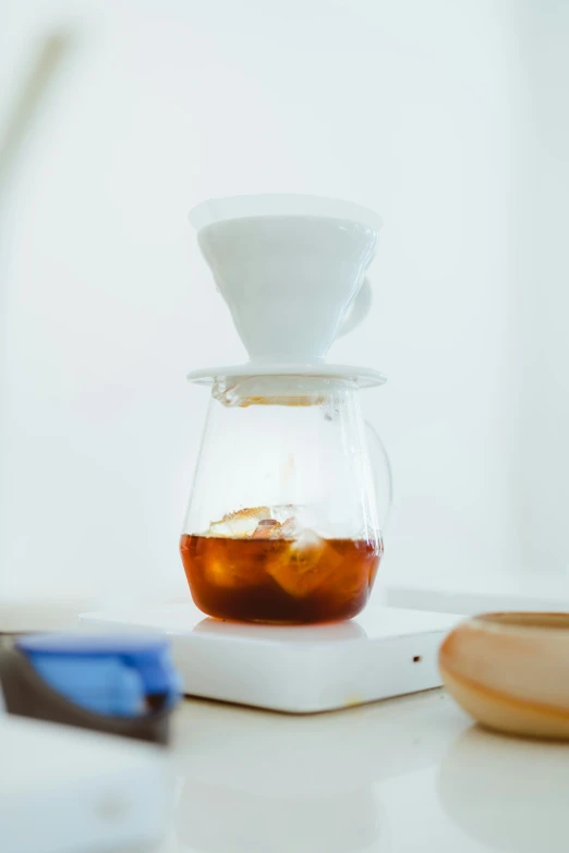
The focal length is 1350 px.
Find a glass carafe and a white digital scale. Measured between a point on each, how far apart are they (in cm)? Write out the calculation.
Glass carafe: pixel (286, 503), depth: about 82.8 cm
White digital scale: pixel (295, 655), depth: about 72.4 cm
Offset across the image: about 7.5 cm
Depth offset = 82.8 - 72.4 = 10.4 cm
Total distance = sqrt(offset across the image^2 + depth offset^2) = sqrt(7.5^2 + 10.4^2) = 12.8 cm
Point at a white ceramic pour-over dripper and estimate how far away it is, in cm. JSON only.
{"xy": [288, 271], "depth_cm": 82.0}
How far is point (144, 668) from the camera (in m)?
0.56
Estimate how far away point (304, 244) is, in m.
0.81
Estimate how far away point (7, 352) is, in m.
1.10
